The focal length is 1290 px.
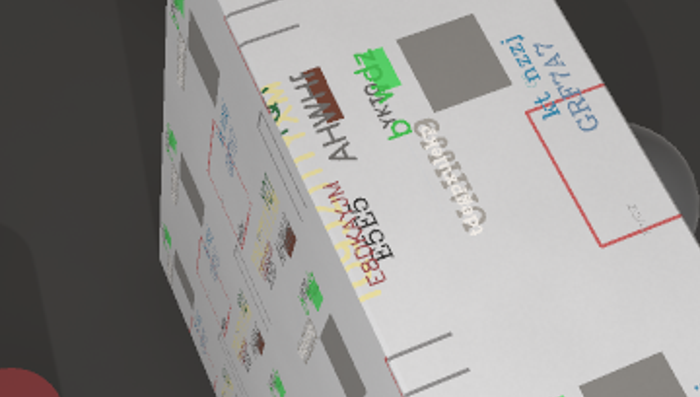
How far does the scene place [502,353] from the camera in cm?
22.7

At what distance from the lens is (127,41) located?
47.7cm

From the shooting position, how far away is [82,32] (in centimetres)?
47.6

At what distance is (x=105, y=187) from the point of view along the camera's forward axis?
45.3 cm

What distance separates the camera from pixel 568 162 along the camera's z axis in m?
0.243

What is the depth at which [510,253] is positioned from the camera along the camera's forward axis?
23.4cm

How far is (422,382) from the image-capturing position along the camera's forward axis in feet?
0.731
